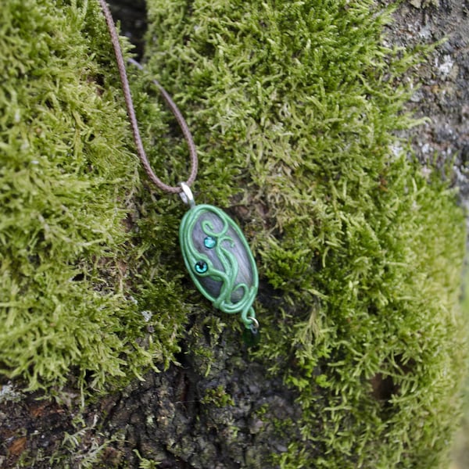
In reality, the pendant seen at (220, 261) is 2.1 cm wide.
The span of the pendant seen at (220, 261) along its longest direction is 5.7 cm.
The image puts the pendant seen at (220, 261) at a depth of 23.4 cm.
